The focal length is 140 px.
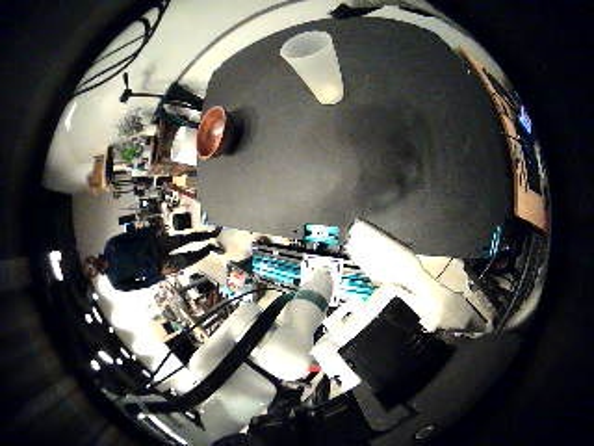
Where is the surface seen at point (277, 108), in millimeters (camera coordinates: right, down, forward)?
(-57, -333, 356)

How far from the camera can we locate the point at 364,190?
29.3 cm

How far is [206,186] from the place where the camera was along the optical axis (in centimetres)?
55.0

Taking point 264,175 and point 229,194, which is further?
point 229,194

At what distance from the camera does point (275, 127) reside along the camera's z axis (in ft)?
1.21

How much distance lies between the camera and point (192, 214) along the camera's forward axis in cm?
223.1

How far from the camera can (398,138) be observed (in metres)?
0.24

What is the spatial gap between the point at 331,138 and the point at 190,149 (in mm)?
1081

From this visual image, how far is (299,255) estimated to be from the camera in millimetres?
480

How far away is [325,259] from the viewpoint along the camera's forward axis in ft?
1.44

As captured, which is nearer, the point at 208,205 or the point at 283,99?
the point at 283,99

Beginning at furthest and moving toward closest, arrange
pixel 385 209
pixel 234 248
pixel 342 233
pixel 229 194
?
pixel 234 248 > pixel 229 194 > pixel 342 233 > pixel 385 209

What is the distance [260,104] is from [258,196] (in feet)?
1.02

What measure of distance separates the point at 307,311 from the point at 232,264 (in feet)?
4.19

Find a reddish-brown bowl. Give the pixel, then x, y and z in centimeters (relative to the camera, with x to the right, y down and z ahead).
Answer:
[212, 131], at (-32.2, -33.9, 43.6)

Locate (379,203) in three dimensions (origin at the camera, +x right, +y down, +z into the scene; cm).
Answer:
(18.2, -3.5, 28.2)

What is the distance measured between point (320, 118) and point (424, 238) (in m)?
0.38

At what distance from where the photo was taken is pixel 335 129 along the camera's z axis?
0.985 ft

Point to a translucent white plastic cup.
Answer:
(316,65)
